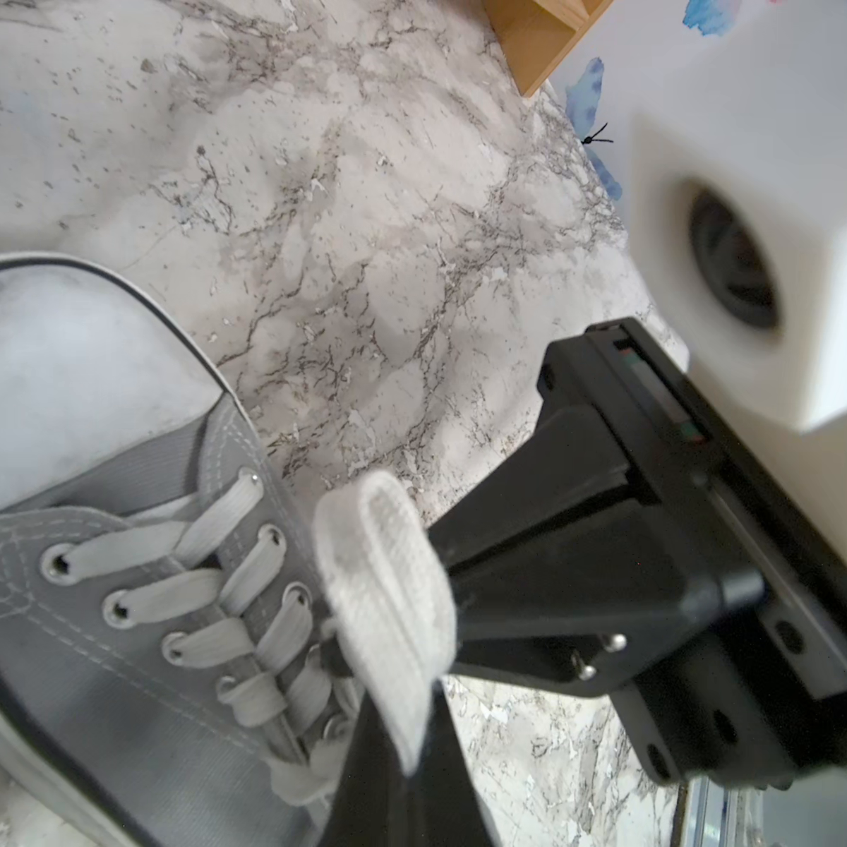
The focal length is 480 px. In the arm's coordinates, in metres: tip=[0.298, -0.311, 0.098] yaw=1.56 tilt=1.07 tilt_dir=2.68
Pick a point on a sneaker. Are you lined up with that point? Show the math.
Sneaker: pixel (89, 542)
Spot straight below the gripper: (238, 690)
Gap right in the picture ≈ -0.055 m
Gap up in the picture ≈ 0.029 m
Picture right, in the arm's axes = (cos(yaw), sin(yaw)) = (cos(1.56), sin(1.56)) = (0.011, 1.000)
Picture up, in the arm's axes = (-sin(yaw), cos(yaw)) = (-1.000, 0.011)
Move = gap right × picture right + gap up × picture up = -0.055 × (0.011, 1.000) + 0.029 × (-1.000, 0.011) = (-0.030, -0.055) m
Target = tip + move = (0.298, -0.311) + (-0.030, -0.055) = (0.268, -0.366) m
Distance to move = √((-0.030)² + (-0.055)²) = 0.063 m
Lined up (within 0.02 m)? 0.063 ≥ 0.02, so no
